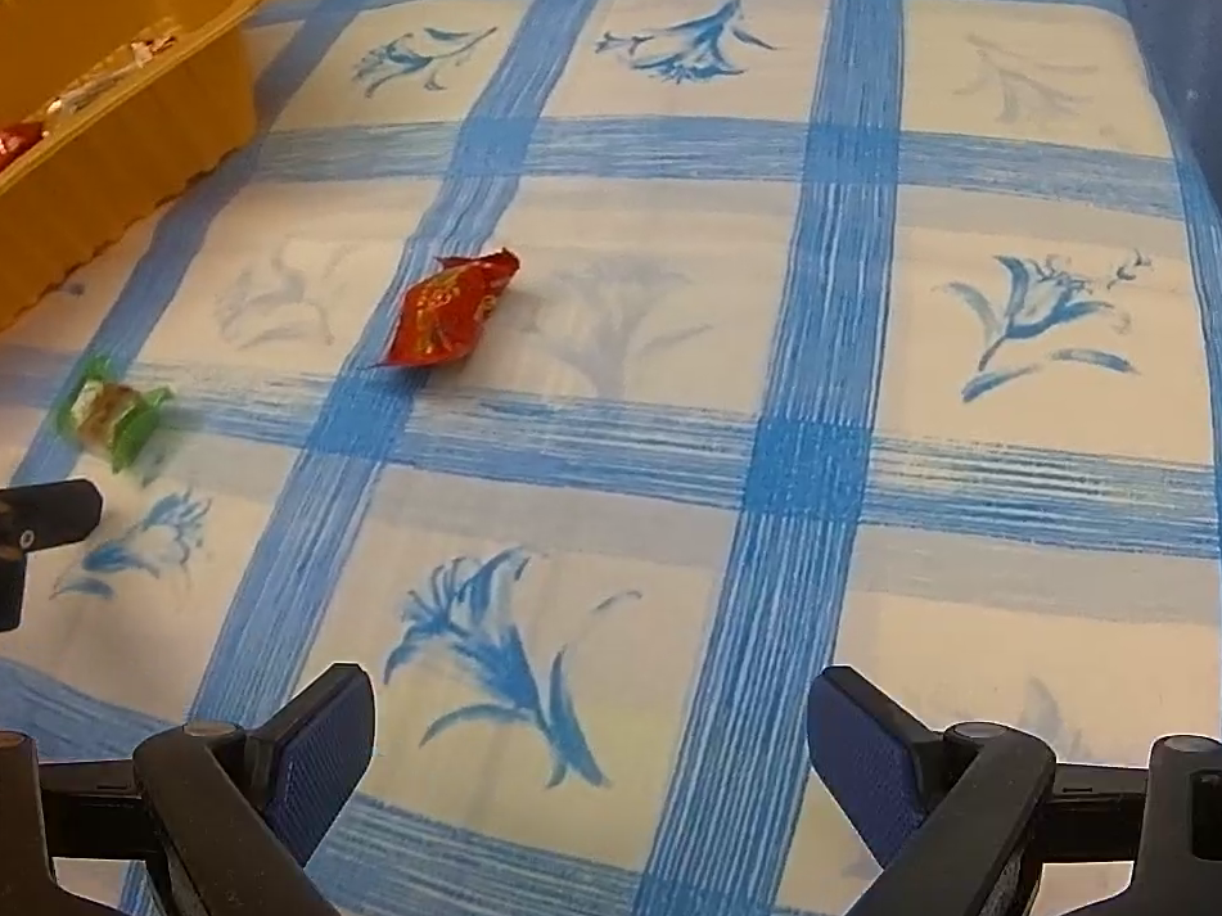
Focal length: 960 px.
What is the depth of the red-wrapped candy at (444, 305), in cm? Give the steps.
True size ≈ 2.3 cm
Edges: (411, 287), (482, 327)
Size in pixels = sqrt((482 - 411)^2 + (327 - 287)^2) = 81 px
Distance = focal length * true size / size in pixels = 960 * 2.3 / 81 = 27.3 cm
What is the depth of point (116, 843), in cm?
8.1
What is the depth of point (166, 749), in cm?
8.7
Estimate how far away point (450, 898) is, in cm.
18.7
